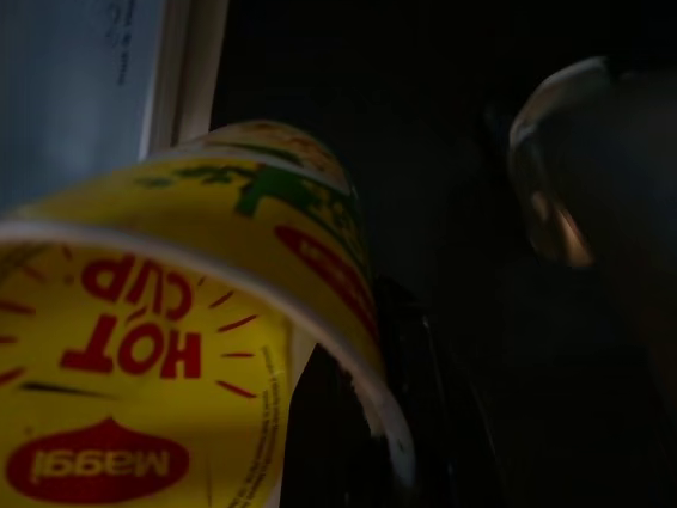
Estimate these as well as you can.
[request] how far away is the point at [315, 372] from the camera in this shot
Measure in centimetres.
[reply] 7.2 cm
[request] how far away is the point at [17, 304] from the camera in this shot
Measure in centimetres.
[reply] 8.8 cm
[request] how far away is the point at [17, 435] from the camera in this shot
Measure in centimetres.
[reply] 9.4 cm
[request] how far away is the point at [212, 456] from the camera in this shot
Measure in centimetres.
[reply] 11.2 cm
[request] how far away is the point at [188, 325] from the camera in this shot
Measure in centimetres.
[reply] 11.8 cm
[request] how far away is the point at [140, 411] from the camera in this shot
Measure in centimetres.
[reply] 10.9 cm
